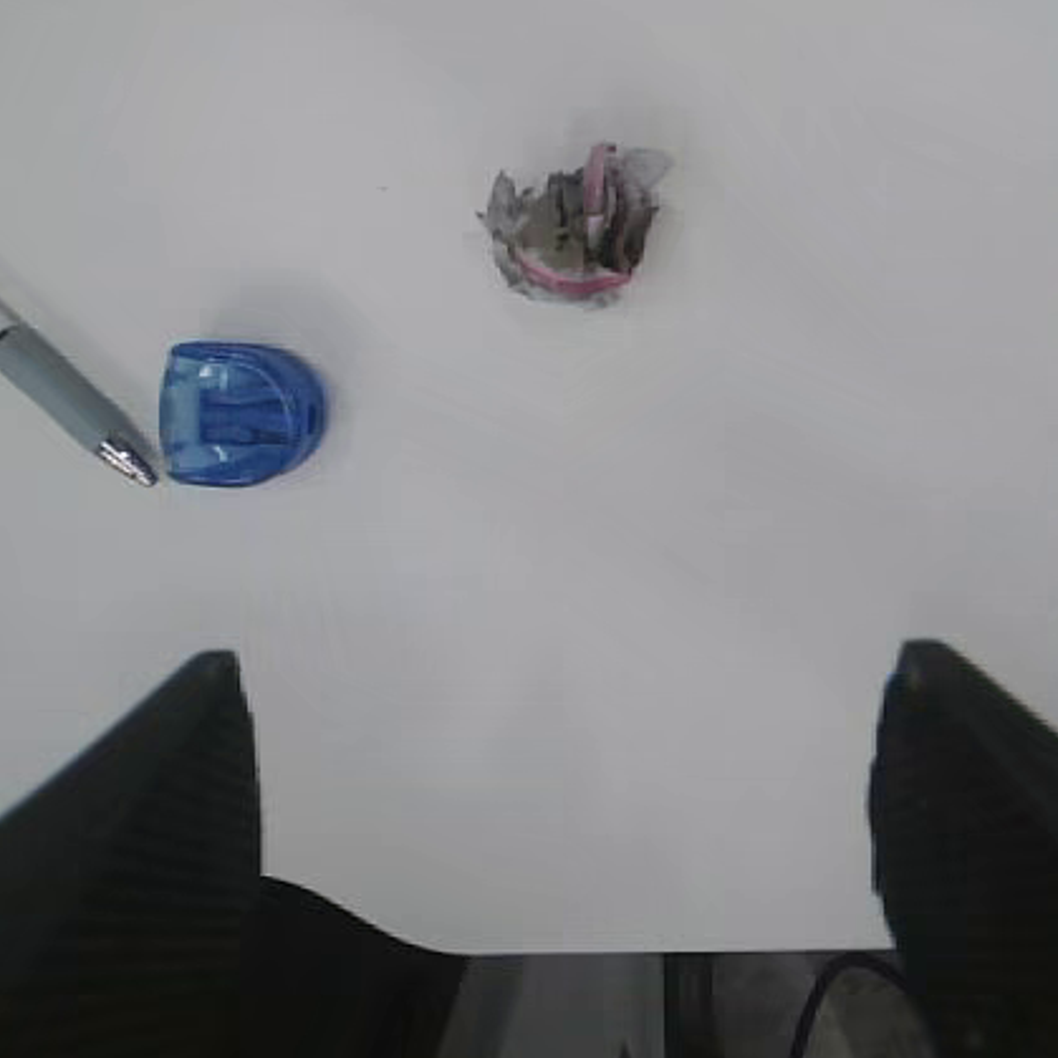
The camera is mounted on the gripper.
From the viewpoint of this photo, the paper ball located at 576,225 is 0.285 m away.
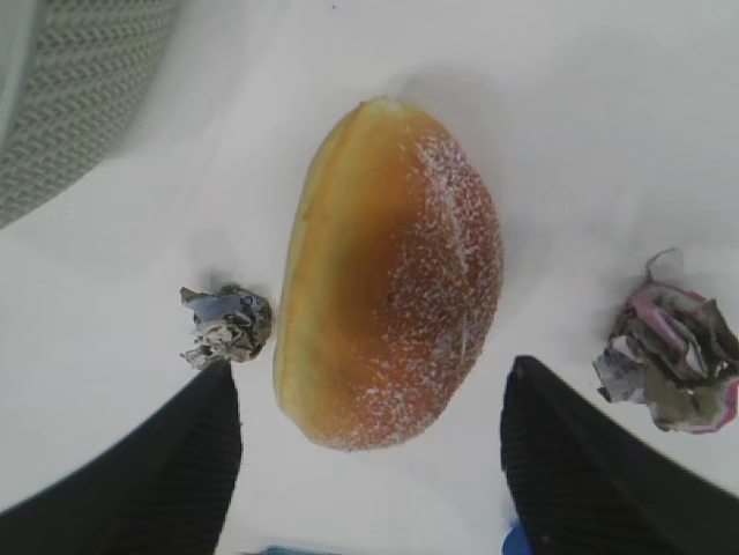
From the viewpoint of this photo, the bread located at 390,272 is 0.140 m away.
